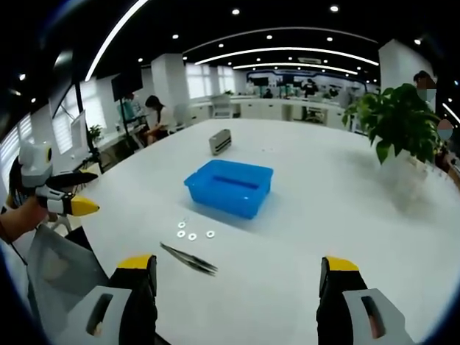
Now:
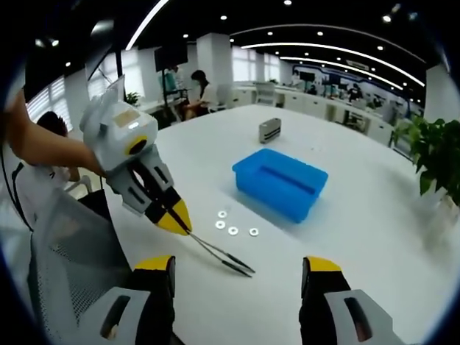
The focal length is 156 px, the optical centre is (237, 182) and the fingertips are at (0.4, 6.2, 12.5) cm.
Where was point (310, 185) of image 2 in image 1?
[257, 182]
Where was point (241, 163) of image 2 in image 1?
[192, 177]
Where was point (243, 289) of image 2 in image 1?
[210, 285]
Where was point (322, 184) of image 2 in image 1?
[268, 179]
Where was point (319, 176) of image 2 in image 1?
[264, 173]
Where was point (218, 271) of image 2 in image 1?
[185, 273]
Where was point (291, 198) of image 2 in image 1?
[241, 198]
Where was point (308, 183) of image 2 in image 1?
[255, 181]
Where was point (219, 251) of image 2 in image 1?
[184, 255]
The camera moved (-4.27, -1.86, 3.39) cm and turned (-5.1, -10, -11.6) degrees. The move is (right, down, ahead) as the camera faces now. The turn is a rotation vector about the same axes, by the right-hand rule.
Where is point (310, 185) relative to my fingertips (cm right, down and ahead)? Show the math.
Same point in image 1: (257, 182)
Lens distortion: too large to triangulate
Depth by eye ≈ 31.5 cm
Right of the camera ≈ 16.1 cm
Down from the camera ≈ 0.5 cm
Offset = (right, down, depth) - fingertips = (16.1, 0.5, 31.5) - (0.4, 6.2, 12.5) = (15.7, -5.7, 19.0) cm
Would closing now pinch that exact spot? no
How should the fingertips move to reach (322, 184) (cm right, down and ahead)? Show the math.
Same point in image 1: (268, 179)
Lens distortion: too large to triangulate
Depth by eye ≈ 26.4 cm
Right of the camera ≈ 16.0 cm
Down from the camera ≈ 0.3 cm
Offset = (right, down, depth) - fingertips = (16.0, 0.3, 26.4) - (0.4, 6.2, 12.5) = (15.6, -5.9, 13.9) cm
Would closing now pinch that exact spot? no
